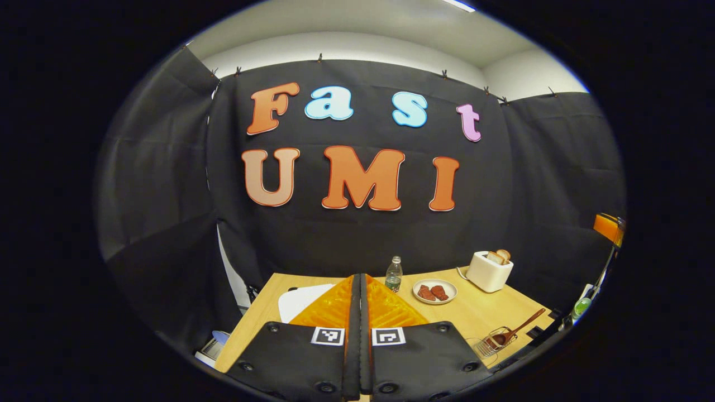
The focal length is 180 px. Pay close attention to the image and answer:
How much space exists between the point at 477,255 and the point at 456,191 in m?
0.387

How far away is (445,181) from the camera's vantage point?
80.3 cm

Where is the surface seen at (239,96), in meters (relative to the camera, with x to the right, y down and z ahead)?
(-0.681, -0.717, 0.692)

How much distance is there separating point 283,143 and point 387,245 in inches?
30.07

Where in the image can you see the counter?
[486,312]

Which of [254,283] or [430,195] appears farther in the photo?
[254,283]

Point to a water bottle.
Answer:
[393,274]

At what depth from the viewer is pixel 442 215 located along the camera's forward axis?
32.73 inches

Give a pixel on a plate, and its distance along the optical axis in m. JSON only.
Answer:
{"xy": [435, 292], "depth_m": 0.612}

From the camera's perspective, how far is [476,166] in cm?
79.5

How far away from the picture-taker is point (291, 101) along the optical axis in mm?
724

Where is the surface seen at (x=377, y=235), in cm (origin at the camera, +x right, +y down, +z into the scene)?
(10.4, 17.2, 84.2)

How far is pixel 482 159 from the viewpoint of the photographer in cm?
79.1

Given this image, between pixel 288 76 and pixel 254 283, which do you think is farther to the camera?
pixel 254 283

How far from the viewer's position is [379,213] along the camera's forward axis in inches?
32.44

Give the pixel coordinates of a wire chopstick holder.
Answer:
(491, 344)

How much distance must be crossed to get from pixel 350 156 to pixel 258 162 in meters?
0.461

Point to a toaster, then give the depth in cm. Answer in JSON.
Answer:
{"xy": [490, 271], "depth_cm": 54.0}

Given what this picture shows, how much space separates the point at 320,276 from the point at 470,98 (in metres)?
1.487

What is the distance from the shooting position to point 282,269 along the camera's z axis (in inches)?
35.36

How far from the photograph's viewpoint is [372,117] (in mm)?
751

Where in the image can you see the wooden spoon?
(516, 329)
